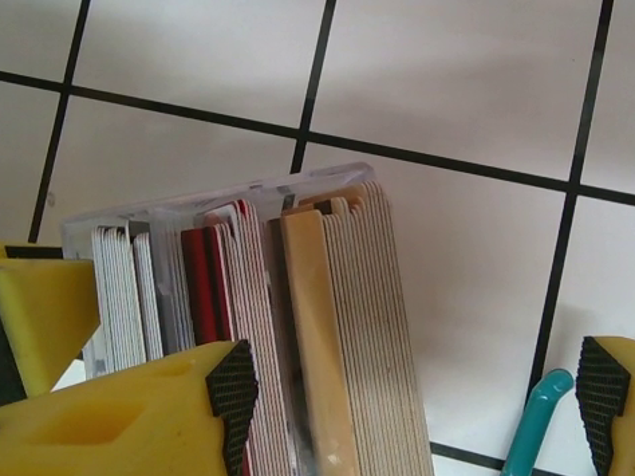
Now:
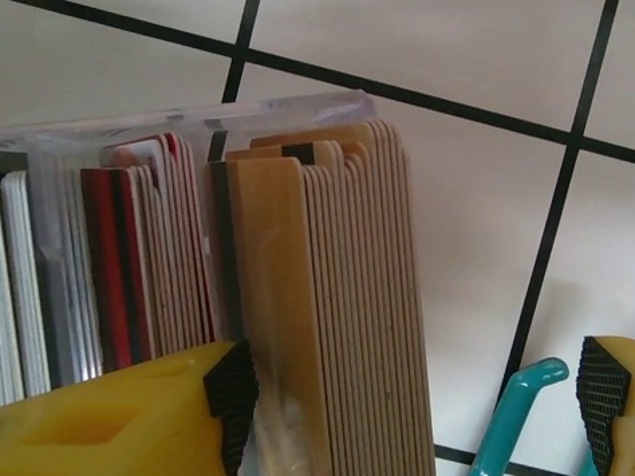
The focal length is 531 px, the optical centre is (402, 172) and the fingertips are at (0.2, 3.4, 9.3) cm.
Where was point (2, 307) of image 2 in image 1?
[135, 328]
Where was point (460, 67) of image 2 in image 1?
[473, 135]
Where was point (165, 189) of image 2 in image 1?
[239, 239]
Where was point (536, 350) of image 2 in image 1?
[553, 366]
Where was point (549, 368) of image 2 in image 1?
[557, 377]
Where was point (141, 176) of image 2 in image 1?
[223, 230]
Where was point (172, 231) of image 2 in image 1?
[245, 270]
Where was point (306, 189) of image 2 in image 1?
[325, 232]
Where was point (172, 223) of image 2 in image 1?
[244, 264]
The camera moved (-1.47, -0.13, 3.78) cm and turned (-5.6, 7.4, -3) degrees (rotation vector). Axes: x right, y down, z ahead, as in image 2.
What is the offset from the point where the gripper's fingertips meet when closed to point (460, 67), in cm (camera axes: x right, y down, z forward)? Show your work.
In image 1: (473, 135)
Lens distortion: small
With the camera's turn undone = (473, 135) rotated by (5.6, -7.4, 3) degrees = (408, 85)
Shift in x = 408 - 460 = -52 px
Pixels from centre = 408 - 402 = 6 px
Depth = (focal length * move right - pixels from centre * move ahead) / shift = (531 * (-1.47) - 6 * 3.78) / (-52) = (-780.57 - 22.68) / (-52) = -803.25 / (-52) = 15.4 cm
Right of the camera = (x - centre x) * depth / focal length = (460 - 402) * 15.4 / 531 = 1.7 cm
Down from the camera = (y - centre y) * depth / focal length = (67 - 172) * 15.4 / 531 = -3.0 cm
From the fingertips = (right, down, depth) - fingertips = (1.7, -3.0, 15.4) - (0.2, 3.4, 9.3) = (1.5, -6.4, 6.1) cm
Would closing now pinch that exact spot? no
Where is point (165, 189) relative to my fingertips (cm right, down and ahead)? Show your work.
In image 1: (239, 239)
Lens distortion: small
With the camera's turn undone = (239, 239) rotated by (5.6, -7.4, 3) degrees = (160, 178)
Shift in y = 178 - 189 = -11 px
Pixels from centre = 178 - 172 = 6 px
Depth = (focal length * move down - pixels from centre * move ahead) / shift = (531 * (-0.13) - 6 * 3.78) / (-11) = (-69.03 - 22.68) / (-11) = -91.71 / (-11) = 8.3 cm
Right of the camera = (x - centre x) * depth / focal length = (165 - 402) * 8.3 / 531 = -3.7 cm
Down from the camera = (y - centre y) * depth / focal length = (189 - 172) * 8.3 / 531 = 0.3 cm
From the fingertips = (right, down, depth) - fingertips = (-3.7, 0.3, 8.3) - (0.2, 3.4, 9.3) = (-3.9, -3.1, -1.0) cm
Would closing now pinch that exact spot? no
